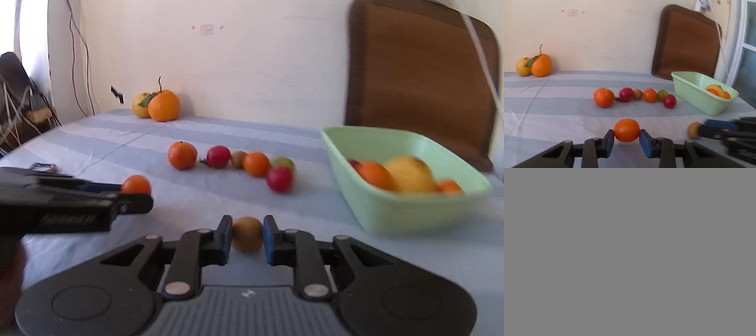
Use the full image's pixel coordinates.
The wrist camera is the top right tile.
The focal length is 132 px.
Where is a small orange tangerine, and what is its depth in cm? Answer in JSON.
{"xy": [626, 130], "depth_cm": 14.3}
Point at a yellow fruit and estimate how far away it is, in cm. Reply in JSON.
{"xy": [523, 67], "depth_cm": 32.5}
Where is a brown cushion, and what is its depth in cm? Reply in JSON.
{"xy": [687, 42], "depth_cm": 48.3}
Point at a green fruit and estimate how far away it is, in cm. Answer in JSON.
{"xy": [662, 95], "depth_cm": 28.4}
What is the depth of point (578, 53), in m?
0.443
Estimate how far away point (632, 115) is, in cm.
23.7
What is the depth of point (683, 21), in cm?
42.6
